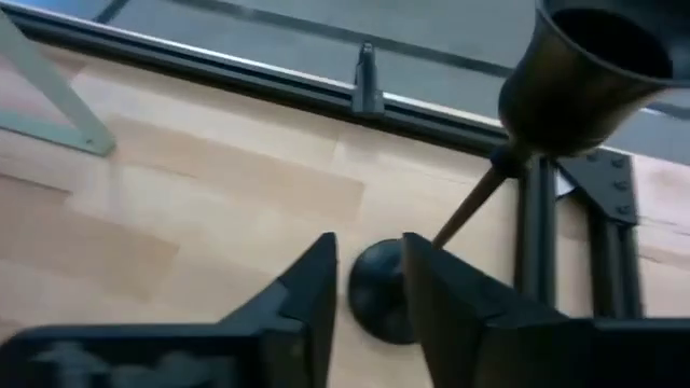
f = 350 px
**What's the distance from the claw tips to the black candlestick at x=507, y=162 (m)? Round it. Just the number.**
0.05

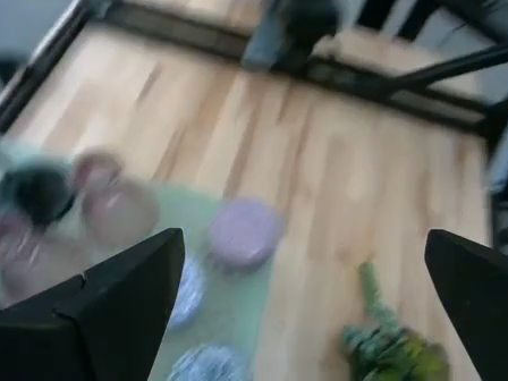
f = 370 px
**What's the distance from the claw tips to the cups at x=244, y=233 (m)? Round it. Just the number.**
0.21

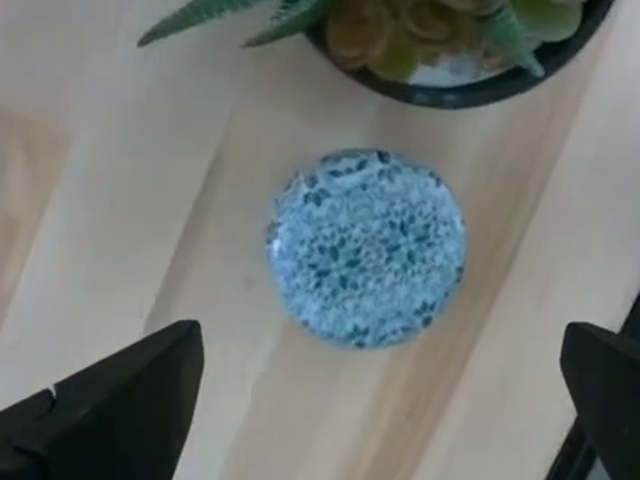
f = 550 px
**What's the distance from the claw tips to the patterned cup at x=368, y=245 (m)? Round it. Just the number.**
0.06

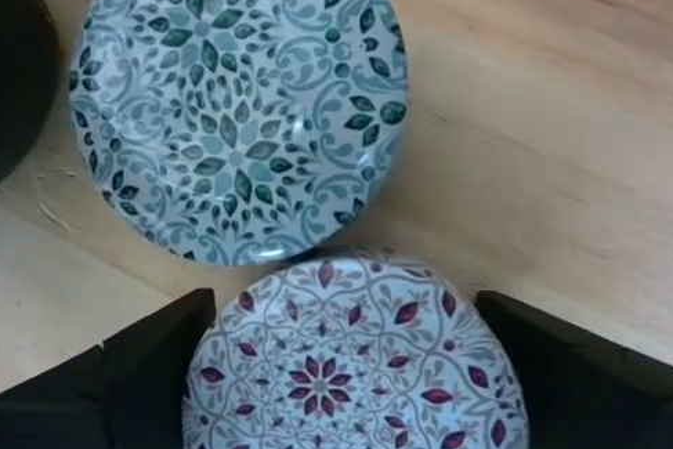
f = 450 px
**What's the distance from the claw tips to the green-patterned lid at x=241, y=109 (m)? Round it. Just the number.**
0.06

